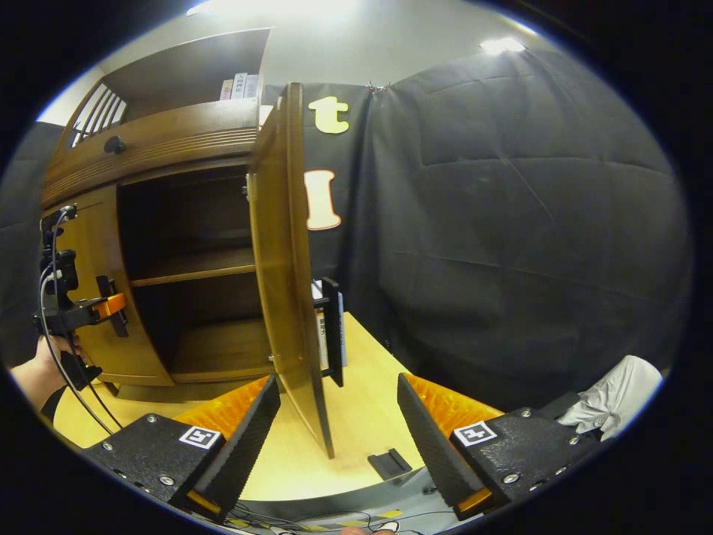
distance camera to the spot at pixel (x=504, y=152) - 48.6 cm.
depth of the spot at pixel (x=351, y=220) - 112.7 cm.
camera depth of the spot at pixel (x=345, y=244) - 114.2 cm.
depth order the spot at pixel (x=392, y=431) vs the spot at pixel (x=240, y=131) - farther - The spot at pixel (x=392, y=431).
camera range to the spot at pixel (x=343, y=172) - 106.0 cm.
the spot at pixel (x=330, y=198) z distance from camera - 106.3 cm.
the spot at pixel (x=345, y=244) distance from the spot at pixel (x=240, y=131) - 84.9 cm.
